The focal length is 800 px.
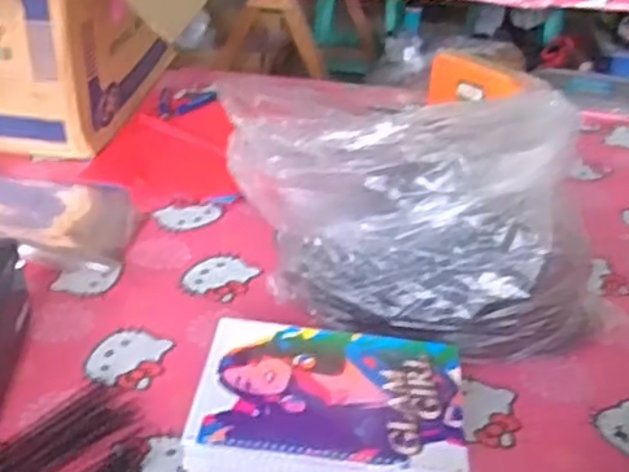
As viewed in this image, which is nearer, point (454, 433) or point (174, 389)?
point (454, 433)

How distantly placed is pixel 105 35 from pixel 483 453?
770 millimetres

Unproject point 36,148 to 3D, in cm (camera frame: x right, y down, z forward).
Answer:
(-38.5, -12.2, 109.0)

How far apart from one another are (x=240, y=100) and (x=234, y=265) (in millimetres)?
216

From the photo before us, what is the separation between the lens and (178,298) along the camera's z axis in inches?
32.49

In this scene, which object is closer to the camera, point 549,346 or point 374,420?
point 374,420

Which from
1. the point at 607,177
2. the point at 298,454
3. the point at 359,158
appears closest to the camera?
the point at 298,454

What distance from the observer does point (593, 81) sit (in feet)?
8.223

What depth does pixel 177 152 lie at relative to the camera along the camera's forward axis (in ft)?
3.658

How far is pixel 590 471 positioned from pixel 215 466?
12.27 inches

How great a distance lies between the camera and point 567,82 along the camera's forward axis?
2614 mm

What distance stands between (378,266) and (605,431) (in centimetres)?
24.1

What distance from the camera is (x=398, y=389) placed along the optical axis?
647 mm

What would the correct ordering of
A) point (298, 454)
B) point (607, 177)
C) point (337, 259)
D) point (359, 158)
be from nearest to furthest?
point (298, 454) < point (359, 158) < point (337, 259) < point (607, 177)

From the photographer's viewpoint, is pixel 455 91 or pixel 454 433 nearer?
pixel 454 433

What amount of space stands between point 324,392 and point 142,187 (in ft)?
1.533

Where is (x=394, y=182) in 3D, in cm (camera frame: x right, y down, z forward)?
(6.7, -4.5, 66.6)

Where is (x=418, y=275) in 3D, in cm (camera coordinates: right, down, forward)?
(9.2, 3.5, 71.5)

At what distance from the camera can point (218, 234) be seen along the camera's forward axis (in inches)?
37.15

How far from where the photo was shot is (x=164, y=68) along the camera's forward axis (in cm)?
139.8

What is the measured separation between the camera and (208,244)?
36.42 inches

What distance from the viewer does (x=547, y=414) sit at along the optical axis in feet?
2.358

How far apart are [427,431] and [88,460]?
267 millimetres
